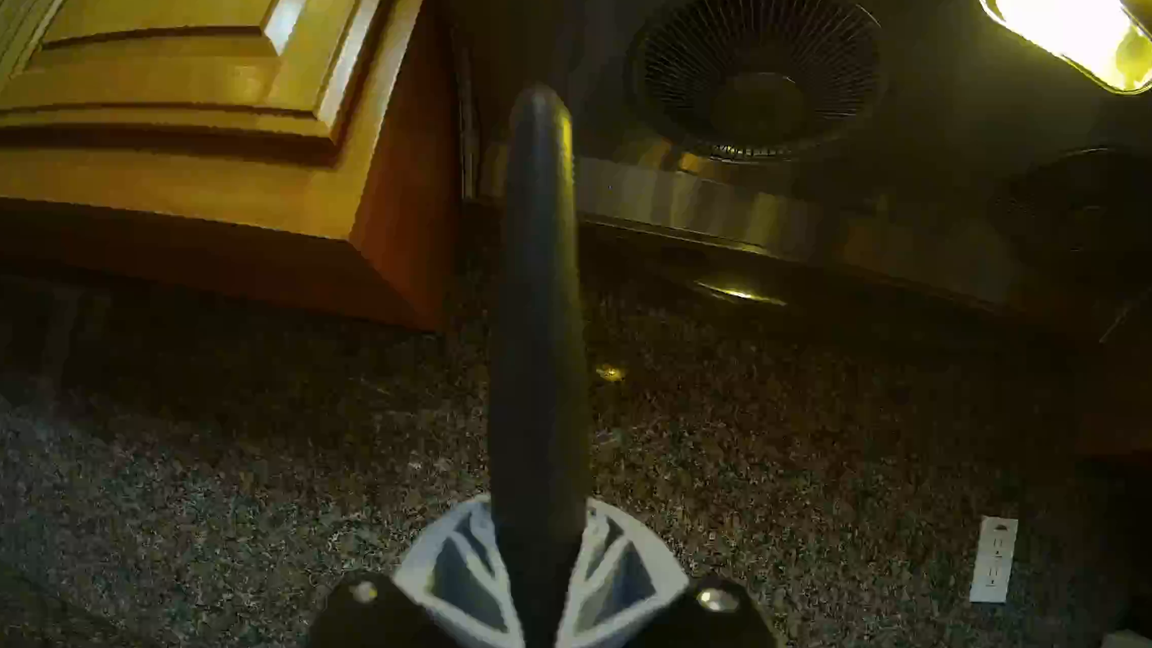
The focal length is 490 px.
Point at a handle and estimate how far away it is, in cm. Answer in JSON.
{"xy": [536, 373], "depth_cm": 9.7}
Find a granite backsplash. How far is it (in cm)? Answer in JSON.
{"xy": [180, 460], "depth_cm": 55.5}
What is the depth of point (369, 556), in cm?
54.0
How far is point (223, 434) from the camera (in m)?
0.56
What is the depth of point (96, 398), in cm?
56.7
